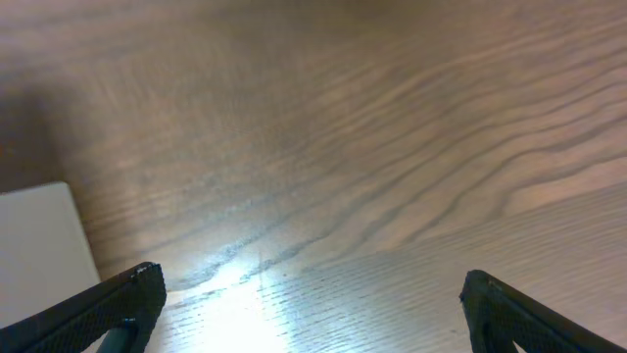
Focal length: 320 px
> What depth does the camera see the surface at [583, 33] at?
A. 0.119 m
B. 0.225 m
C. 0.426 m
B
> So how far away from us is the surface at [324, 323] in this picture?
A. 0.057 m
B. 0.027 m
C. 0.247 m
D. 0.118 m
C
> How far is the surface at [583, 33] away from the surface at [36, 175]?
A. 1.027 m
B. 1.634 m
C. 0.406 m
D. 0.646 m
C
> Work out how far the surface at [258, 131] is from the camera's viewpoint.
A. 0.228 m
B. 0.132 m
A
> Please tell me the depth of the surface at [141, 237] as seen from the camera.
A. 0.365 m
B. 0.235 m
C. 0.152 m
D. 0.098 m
B
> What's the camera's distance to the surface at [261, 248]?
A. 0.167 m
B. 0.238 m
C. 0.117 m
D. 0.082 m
B
